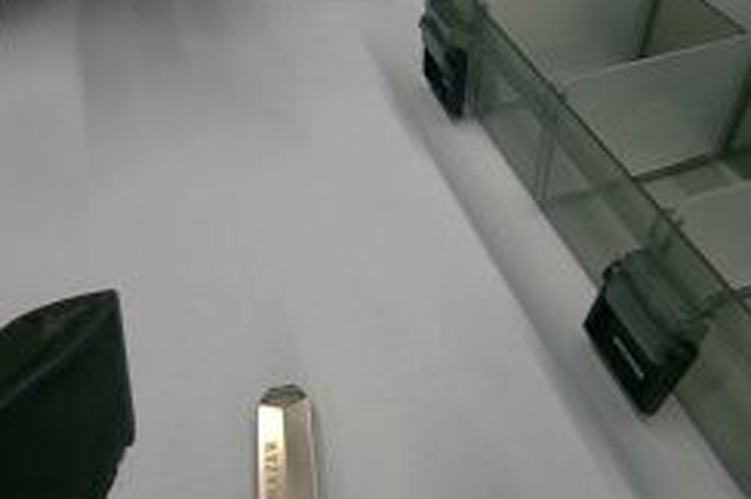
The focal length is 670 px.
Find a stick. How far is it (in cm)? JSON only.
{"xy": [290, 469], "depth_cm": 14.7}
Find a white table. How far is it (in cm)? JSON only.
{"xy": [207, 137], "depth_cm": 23.0}
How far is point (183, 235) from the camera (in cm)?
19.9
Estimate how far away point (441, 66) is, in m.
0.215
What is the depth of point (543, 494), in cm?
14.5
